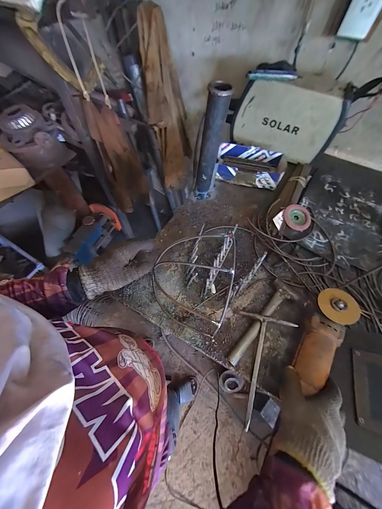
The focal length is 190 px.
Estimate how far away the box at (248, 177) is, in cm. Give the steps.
Endpoints: (218, 163), (284, 174)
Real span ~ 24.2 cm
Span in pixels = sqrt((284 - 218)**2 + (174 - 163)**2) = 67 px
Distance from the camera = focal length * real span / span in pixels = 190 * 24.2 / 67 = 68.6 cm
